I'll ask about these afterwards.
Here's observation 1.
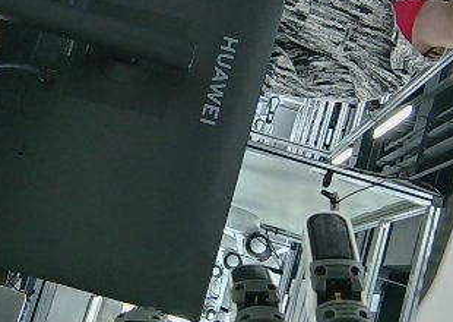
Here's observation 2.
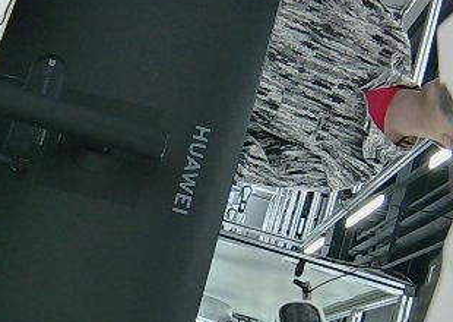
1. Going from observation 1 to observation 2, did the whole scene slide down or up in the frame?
down
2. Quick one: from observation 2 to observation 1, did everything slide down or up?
up
